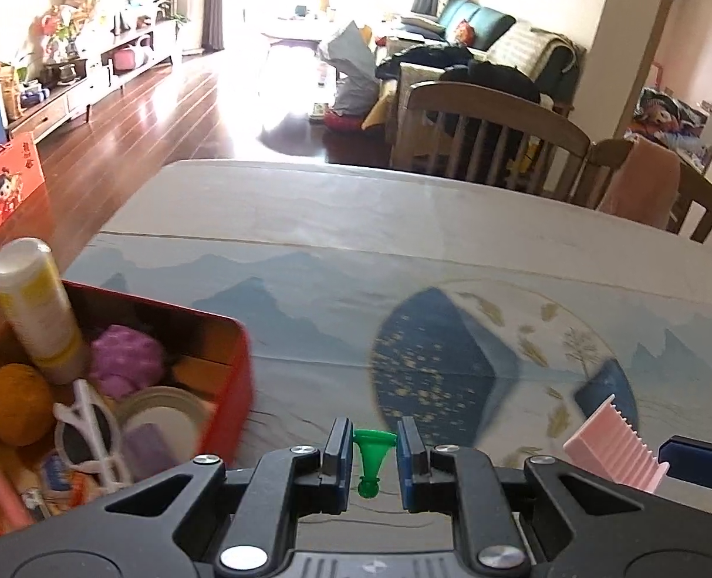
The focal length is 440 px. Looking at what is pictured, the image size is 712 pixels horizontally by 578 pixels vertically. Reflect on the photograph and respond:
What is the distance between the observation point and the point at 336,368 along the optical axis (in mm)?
331

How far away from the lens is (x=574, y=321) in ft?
1.32

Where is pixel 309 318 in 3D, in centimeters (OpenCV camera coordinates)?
(-3.9, 2.5, 36.5)

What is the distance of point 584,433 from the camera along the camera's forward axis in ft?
0.46

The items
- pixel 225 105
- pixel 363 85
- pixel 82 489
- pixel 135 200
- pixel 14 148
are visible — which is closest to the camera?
pixel 82 489

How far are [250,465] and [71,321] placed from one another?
164 millimetres

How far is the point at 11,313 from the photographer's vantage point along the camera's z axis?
8.66 inches

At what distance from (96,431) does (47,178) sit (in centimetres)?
243.7

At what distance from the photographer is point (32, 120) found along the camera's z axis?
5.958 feet

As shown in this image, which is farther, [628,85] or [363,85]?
[363,85]

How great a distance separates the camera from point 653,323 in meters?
0.42

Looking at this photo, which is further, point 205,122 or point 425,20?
point 425,20

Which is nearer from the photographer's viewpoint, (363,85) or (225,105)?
(363,85)

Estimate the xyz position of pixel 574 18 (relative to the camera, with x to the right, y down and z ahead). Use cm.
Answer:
(107.4, -139.9, 171.4)

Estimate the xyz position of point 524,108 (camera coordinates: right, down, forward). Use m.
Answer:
(0.387, -0.429, 0.917)

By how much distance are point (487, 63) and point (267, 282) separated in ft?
5.61

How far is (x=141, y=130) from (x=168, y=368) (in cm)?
268.6

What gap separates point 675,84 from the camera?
11.409ft

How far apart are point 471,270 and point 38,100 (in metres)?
2.70

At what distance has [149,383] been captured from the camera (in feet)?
0.87

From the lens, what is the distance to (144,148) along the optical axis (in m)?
2.23

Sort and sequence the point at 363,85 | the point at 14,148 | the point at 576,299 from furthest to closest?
the point at 363,85 → the point at 14,148 → the point at 576,299

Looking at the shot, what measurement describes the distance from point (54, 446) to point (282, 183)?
388 millimetres
